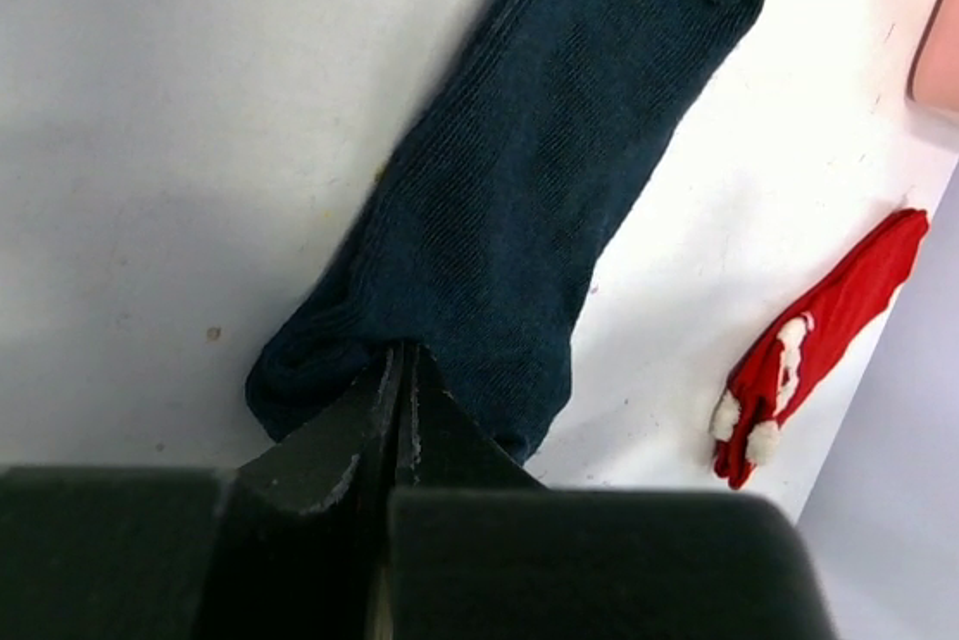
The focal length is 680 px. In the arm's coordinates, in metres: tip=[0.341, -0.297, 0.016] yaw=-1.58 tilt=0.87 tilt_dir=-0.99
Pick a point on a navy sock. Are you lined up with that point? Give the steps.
Navy sock: pixel (573, 169)
Spot straight below the gripper: (388, 347)
Offset right in the image ~ 0.046 m
Offset up in the image ~ 0.035 m
Image right, in the arm's axes = (cos(yaw), sin(yaw)) = (cos(-1.58), sin(-1.58)) = (-0.009, -1.000)
Image up, in the arm's axes = (-sin(yaw), cos(yaw)) = (1.000, -0.009)
Move = offset right * image right + offset up * image up = 0.046 * (-0.009, -1.000) + 0.035 * (1.000, -0.009) = (0.035, -0.046) m
New position = tip + move = (0.341, -0.297) + (0.035, -0.046) = (0.376, -0.343) m
Length of the move = sqrt(0.035**2 + (-0.046)**2) = 0.058 m
Lined up (within 0.02 m)? 0.058 >= 0.02, so no
